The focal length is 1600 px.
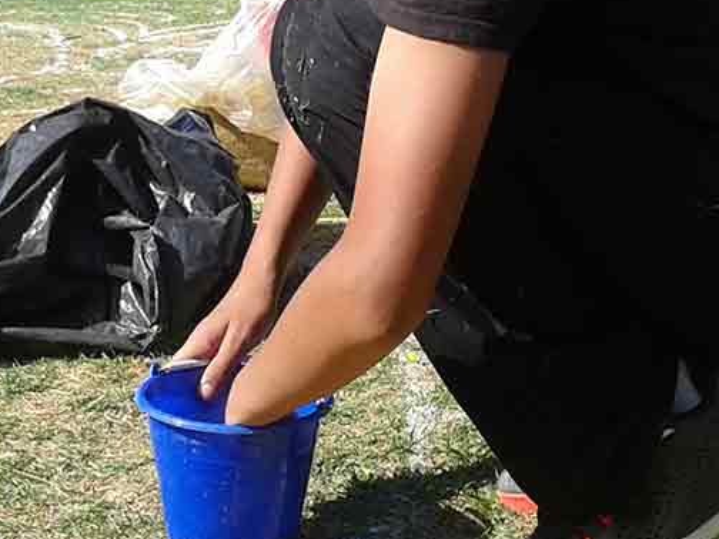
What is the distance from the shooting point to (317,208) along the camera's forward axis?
250 centimetres

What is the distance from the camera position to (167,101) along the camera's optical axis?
4.73 m

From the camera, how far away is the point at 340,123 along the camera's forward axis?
2.13 meters

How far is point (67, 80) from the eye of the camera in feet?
22.8

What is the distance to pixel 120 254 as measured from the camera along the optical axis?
3.37 metres

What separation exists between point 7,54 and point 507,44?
6.54m

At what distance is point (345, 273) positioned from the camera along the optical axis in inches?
73.5

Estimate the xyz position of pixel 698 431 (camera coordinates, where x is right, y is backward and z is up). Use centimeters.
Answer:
(46, -219, -22)

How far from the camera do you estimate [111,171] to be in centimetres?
336

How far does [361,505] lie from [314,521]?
10cm

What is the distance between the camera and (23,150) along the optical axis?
3.33 metres

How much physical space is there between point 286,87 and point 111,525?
75 cm

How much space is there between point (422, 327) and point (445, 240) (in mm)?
334

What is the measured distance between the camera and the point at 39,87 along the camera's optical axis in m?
6.76

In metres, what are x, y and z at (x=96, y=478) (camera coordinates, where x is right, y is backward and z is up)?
(-0.43, -2.66, -0.34)

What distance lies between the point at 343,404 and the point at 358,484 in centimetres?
40

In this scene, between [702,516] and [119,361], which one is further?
[119,361]

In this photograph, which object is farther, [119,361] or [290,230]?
[119,361]

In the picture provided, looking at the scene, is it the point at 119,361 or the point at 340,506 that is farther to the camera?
the point at 119,361

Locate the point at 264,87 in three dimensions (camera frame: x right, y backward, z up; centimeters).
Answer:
(-27, -445, 51)

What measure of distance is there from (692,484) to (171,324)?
1343mm
